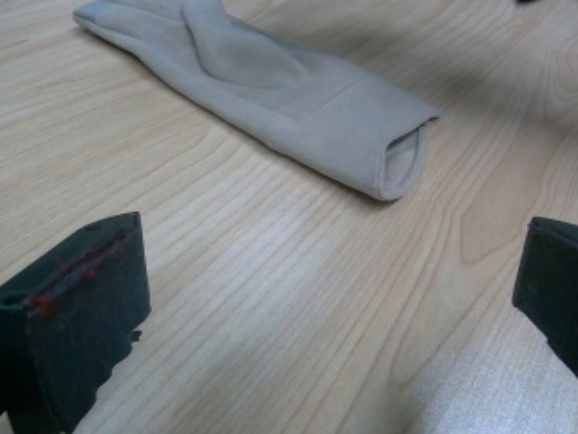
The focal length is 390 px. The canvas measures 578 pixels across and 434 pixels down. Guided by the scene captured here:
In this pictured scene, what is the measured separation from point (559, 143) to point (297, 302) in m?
0.173

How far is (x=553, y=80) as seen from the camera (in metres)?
0.253

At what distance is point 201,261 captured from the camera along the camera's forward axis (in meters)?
0.143

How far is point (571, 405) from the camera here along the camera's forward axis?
0.376 feet

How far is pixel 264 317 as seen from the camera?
129 mm

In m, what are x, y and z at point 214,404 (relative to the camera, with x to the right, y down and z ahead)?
(-0.021, 0.053, 0.110)

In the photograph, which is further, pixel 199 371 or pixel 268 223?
pixel 268 223

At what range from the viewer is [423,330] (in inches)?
5.07

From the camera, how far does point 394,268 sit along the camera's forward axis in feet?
0.476

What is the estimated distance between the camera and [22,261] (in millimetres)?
138

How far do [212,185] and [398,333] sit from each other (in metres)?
0.096

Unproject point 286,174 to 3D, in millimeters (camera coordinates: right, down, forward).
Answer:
(-1, -19, 177)

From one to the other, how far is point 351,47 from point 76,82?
6.78 inches

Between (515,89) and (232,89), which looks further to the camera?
(515,89)

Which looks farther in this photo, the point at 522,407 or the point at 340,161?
the point at 340,161

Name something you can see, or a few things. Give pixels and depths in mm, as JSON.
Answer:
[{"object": "open cuff", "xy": [403, 163], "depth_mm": 187}]

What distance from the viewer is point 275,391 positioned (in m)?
0.113

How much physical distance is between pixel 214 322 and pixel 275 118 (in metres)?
0.113
